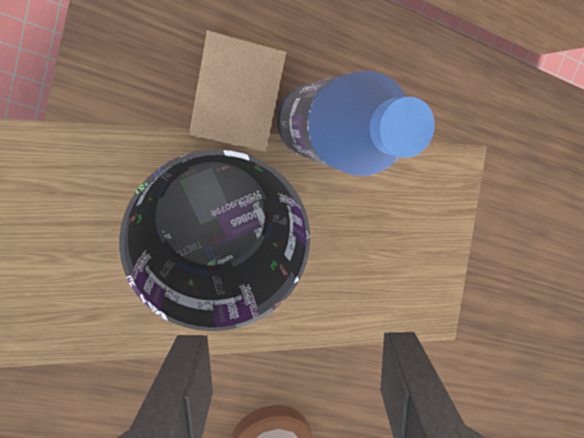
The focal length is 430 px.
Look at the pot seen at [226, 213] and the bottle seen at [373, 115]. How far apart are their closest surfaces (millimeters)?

26

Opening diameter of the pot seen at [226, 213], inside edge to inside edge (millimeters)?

127

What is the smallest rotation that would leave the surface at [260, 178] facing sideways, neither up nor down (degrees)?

15

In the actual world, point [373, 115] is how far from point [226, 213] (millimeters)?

200

